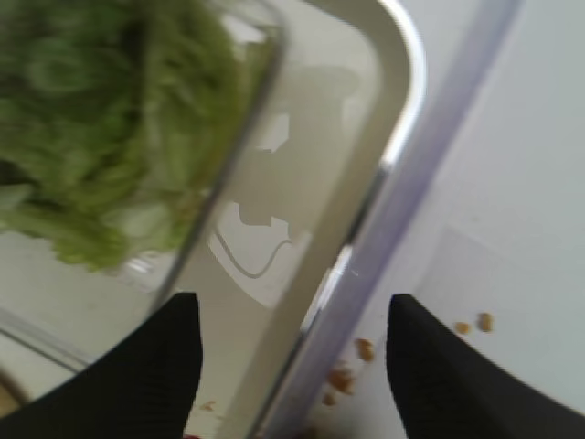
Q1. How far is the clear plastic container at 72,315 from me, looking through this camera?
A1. Roughly 0.199 m.

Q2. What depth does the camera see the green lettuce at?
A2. Roughly 0.154 m.

